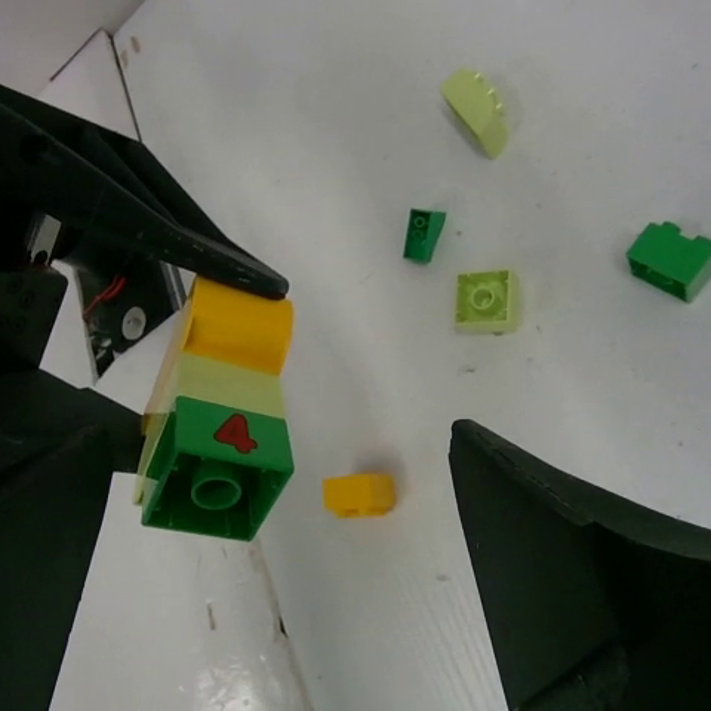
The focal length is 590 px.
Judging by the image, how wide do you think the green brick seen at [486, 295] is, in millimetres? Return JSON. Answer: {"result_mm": 34}
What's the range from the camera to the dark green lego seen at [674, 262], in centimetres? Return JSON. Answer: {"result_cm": 27.0}
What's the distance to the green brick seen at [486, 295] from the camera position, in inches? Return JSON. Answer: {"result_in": 13.1}
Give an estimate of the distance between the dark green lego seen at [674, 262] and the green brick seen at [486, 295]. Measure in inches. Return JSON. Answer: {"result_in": 3.7}
